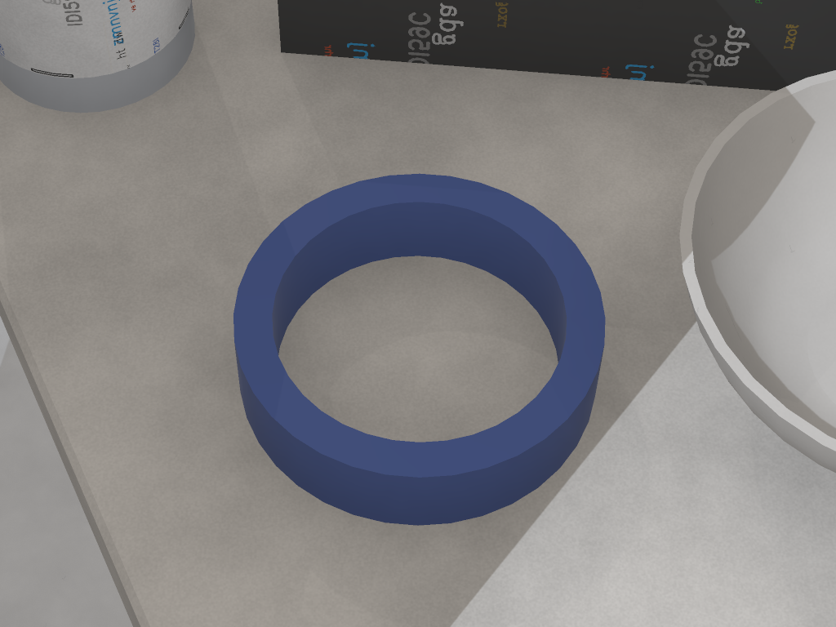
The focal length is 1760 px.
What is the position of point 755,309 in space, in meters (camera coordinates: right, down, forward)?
(0.091, -0.001, 0.473)

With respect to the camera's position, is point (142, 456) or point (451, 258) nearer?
point (142, 456)

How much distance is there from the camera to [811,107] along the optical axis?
1.561ft

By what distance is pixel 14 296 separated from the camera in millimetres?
484

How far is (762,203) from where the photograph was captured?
479mm

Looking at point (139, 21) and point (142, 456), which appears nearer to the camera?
point (142, 456)

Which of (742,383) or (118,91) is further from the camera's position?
(118,91)

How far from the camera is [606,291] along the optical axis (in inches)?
19.23

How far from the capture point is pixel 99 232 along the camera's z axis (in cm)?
49.8

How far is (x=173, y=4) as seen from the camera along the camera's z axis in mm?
513

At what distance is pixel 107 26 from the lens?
49.8cm

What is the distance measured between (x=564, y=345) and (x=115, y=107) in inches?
6.47

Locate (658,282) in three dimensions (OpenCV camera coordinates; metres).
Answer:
(0.067, -0.009, 0.491)

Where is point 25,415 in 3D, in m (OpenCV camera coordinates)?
(-0.344, 0.089, 1.540)

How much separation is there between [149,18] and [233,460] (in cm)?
13.7

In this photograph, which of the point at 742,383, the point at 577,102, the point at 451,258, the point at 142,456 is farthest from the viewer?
the point at 577,102

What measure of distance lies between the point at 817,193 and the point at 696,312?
81 millimetres

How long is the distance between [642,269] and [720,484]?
0.233 ft

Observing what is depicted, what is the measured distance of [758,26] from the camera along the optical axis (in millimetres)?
512

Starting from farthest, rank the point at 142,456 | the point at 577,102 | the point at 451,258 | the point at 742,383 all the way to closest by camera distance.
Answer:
the point at 577,102 → the point at 451,258 → the point at 142,456 → the point at 742,383

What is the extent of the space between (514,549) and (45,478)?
3.670 feet

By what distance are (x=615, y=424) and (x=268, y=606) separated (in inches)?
4.09

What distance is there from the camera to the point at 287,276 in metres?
0.464
